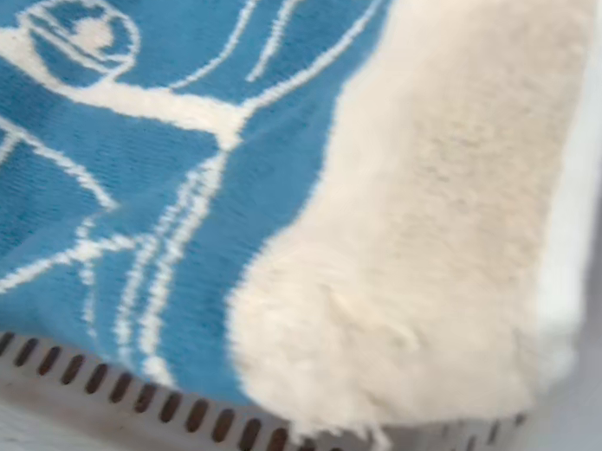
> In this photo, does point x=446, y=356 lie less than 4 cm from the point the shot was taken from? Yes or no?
no
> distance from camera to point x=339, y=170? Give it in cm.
~11 cm
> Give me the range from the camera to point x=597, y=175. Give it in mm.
~78 mm
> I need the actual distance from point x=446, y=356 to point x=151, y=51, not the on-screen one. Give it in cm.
~17 cm
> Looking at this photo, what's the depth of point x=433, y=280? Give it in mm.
~79 mm
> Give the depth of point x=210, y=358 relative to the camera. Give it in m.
~0.10 m
